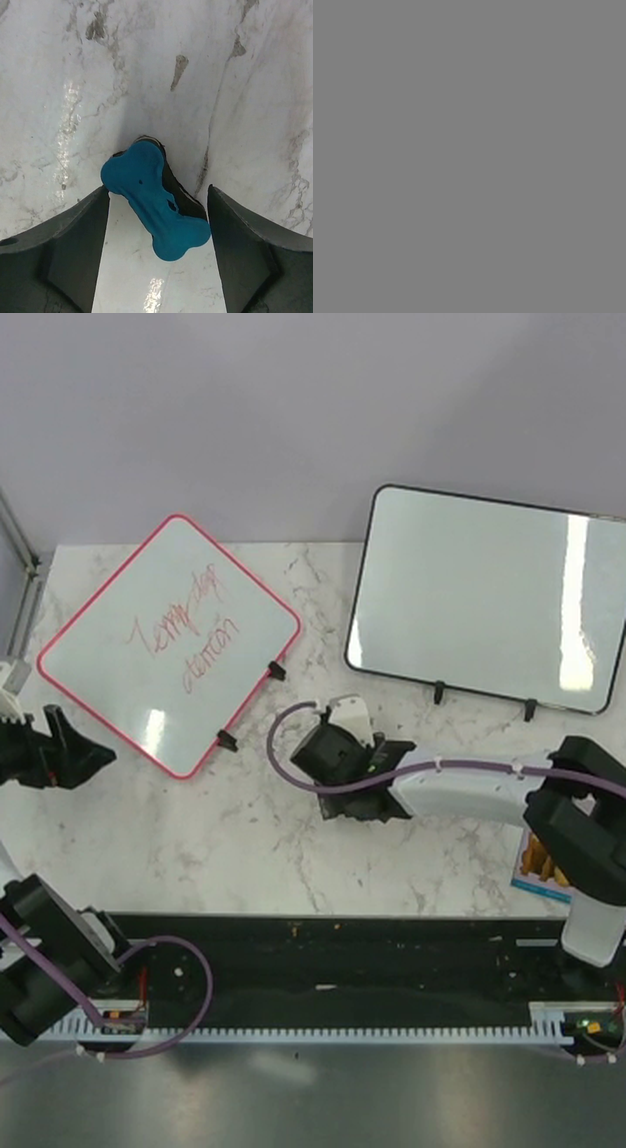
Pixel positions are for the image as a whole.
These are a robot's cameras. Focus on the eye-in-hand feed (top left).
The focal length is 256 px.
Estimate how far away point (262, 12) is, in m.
0.143
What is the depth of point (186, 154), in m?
0.160
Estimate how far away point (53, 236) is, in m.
0.080
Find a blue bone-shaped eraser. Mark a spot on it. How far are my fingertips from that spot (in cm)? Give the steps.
Where the fingertips would meet: pixel (157, 193), depth ≈ 14.9 cm
Blue bone-shaped eraser: pixel (154, 199), depth ≈ 13.3 cm
Ahead = object depth - fingertip depth = 13.3 - 14.9 = -1.6 cm
Right of the fingertips ≈ -0.1 cm
Down from the fingertips ≈ 0.1 cm
Distance = √(ahead² + right² + down²) = √((-1.6)² + (-0.1)² + 0.1²) = 1.6 cm
